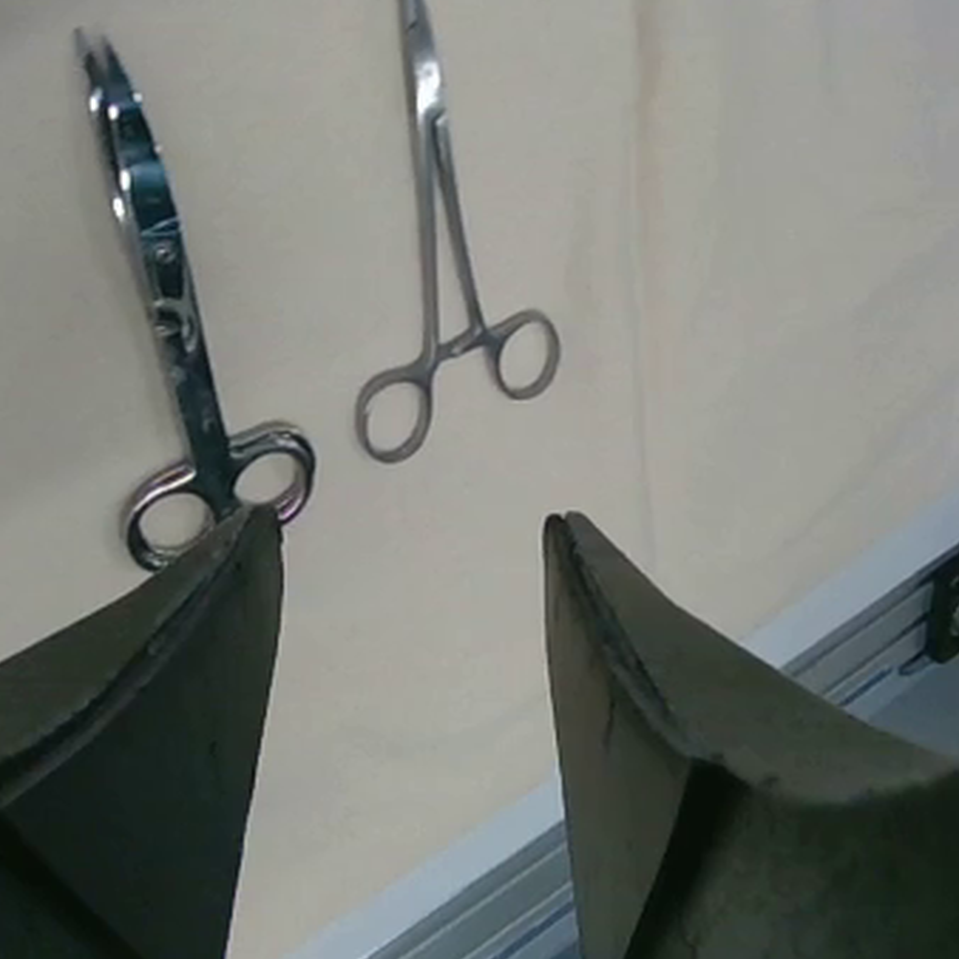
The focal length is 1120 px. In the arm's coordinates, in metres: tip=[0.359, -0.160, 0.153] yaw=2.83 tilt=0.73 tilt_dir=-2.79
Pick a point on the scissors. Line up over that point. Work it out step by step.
Scissors: at (432, 148)
Going straight down, the gripper lands at: (93, 256)
Error right in the image ~ 0.090 m
Error up in the image ~ 0.012 m
Image right, in the arm's axes = (cos(yaw), sin(yaw)) = (cos(2.83), sin(2.83)) = (-0.952, 0.307)
Image up, in the arm's axes = (-sin(yaw), cos(yaw)) = (-0.307, -0.952)
Move = error right * image right + error up * image up = 0.090 * (-0.952, 0.307) + 0.012 * (-0.307, -0.952) = (-0.089, 0.016) m
Target = tip + move = (0.359, -0.160) + (-0.089, 0.016) = (0.270, -0.144) m
Distance to move = sqrt((-0.089)**2 + 0.016**2) = 0.090 m
Lined up before moving (within 0.02 m)? 0.090 >= 0.02, so no
